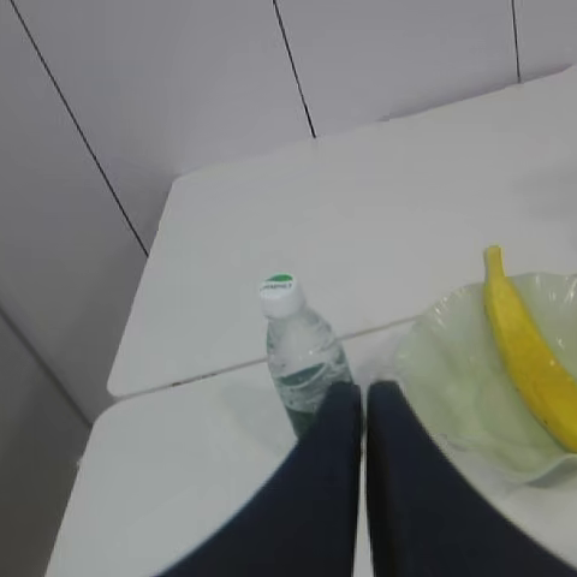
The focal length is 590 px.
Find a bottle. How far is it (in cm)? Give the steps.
Pixel: (307, 357)
Edges: (268, 363), (334, 336)
Span in pixels = √((334 - 268)² + (363 - 336)²) = 71 px
True span ≈ 5.1 cm
Depth = focal length × true span / span in pixels = 590 × 5.1 / 71 = 42.4 cm
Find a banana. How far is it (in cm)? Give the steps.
Pixel: (552, 396)
Edges: (510, 375), (551, 350)
Span in pixels = √((551 - 510)² + (375 - 350)²) = 48 px
True span ≈ 3.9 cm
Depth = focal length × true span / span in pixels = 590 × 3.9 / 48 = 47.9 cm
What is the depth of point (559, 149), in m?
0.860
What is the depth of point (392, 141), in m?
1.028
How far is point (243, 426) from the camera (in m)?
0.556
